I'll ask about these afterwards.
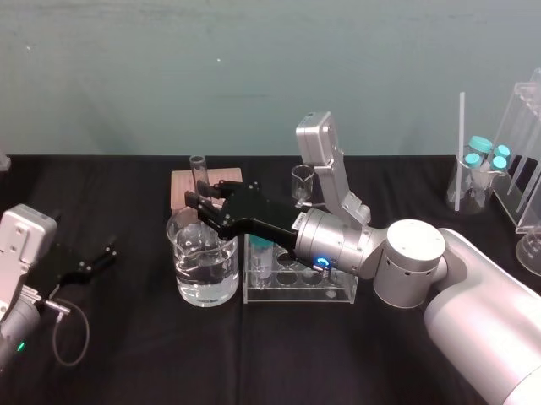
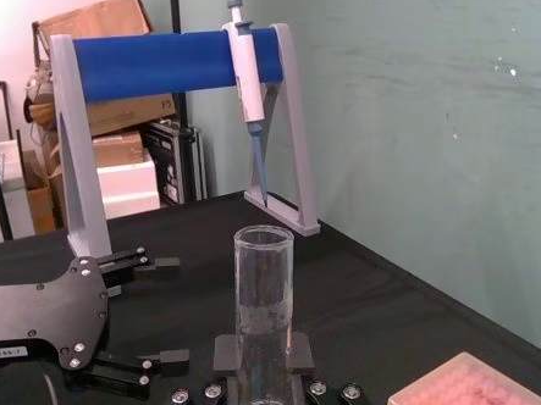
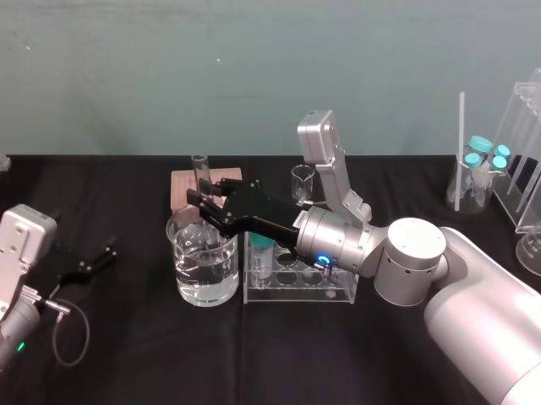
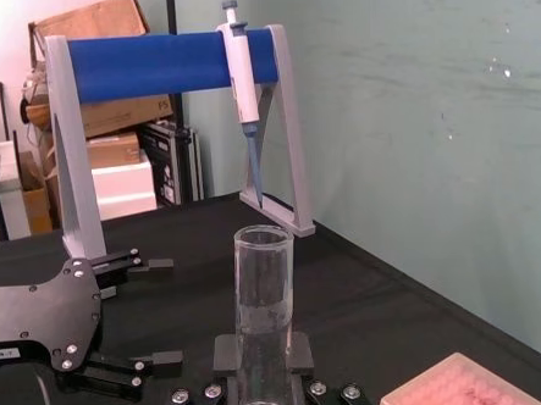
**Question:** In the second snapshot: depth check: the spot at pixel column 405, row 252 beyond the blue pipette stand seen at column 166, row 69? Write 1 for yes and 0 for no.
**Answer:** 1

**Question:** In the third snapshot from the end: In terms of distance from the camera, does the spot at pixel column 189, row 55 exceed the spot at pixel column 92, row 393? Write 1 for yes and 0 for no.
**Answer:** 1

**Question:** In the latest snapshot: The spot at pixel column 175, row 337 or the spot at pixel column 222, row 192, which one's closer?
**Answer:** the spot at pixel column 175, row 337

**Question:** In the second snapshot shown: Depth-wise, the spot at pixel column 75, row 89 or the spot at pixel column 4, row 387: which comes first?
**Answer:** the spot at pixel column 4, row 387

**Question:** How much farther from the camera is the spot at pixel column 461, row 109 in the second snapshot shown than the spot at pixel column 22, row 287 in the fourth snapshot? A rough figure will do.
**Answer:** 48 cm

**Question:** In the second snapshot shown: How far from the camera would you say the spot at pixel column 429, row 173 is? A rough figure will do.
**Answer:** 88 cm

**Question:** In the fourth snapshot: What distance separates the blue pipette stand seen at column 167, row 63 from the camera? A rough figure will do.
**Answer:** 54 cm

